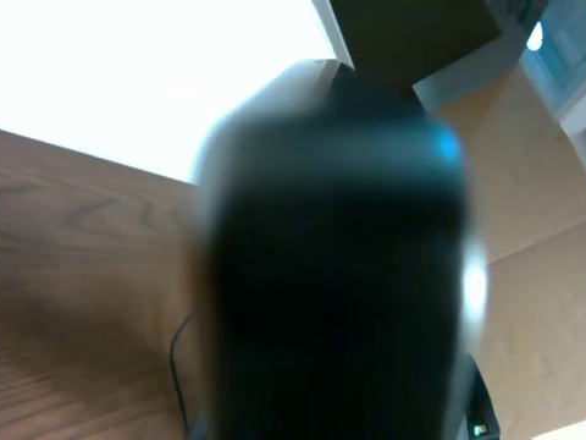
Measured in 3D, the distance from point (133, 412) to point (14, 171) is 0.287m.
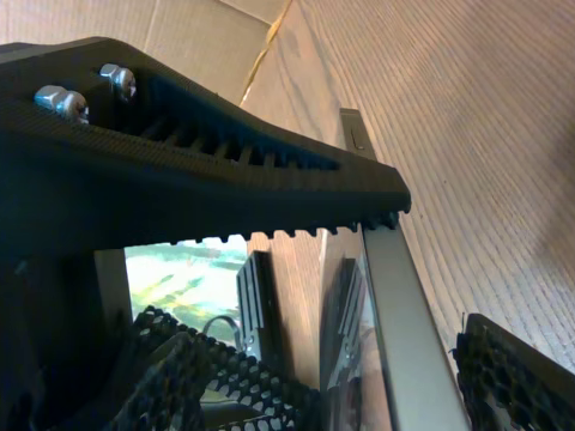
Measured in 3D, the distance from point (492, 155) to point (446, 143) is 0.041m.
